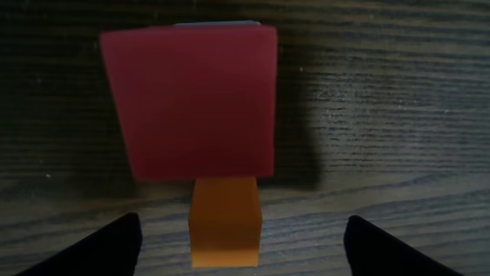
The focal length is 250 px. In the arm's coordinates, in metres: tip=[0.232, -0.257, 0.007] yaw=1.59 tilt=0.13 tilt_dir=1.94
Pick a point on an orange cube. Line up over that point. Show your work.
Orange cube: at (224, 229)
Spot straight below the gripper: (240, 230)
Error right in the picture: about -0.006 m
Error up in the picture: about 0.010 m
Picture right, in the arm's axes = (cos(yaw), sin(yaw)) = (cos(1.59), sin(1.59)) = (-0.019, 1.000)
Picture up, in the arm's axes = (-sin(yaw), cos(yaw)) = (-1.000, -0.019)
Move = error right * picture right + error up * picture up = -0.006 * (-0.019, 1.000) + 0.010 * (-1.000, -0.019) = (-0.010, -0.006) m
New position = tip + move = (0.232, -0.257) + (-0.010, -0.006) = (0.222, -0.263) m
Distance to move = sqrt((-0.010)^2 + (-0.006)^2) = 0.012 m
Already lined up (within 0.02 m)? 0.012 < 0.02, so yes
